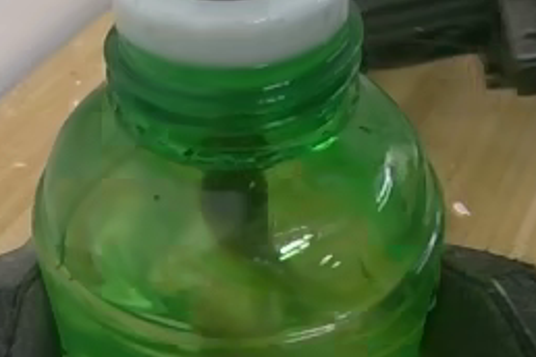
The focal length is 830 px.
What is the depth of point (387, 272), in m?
0.078
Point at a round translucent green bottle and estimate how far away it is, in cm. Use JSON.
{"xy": [239, 200], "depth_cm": 7.5}
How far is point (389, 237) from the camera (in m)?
0.079
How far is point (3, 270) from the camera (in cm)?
8.9
